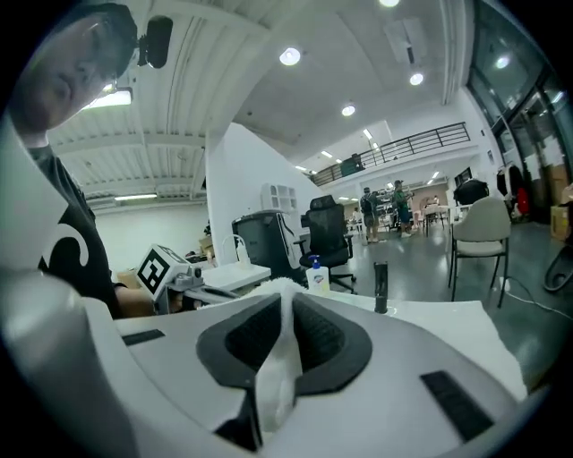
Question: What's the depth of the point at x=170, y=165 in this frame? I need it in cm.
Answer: about 232.2 cm

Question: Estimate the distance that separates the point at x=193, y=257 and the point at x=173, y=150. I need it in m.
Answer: about 2.123 m

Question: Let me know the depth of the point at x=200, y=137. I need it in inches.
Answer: about 73.4 in

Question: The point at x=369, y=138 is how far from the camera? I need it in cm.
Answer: about 512.7 cm

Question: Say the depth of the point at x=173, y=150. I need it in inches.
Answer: about 76.1 in

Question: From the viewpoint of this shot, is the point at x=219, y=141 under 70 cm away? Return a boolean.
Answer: false

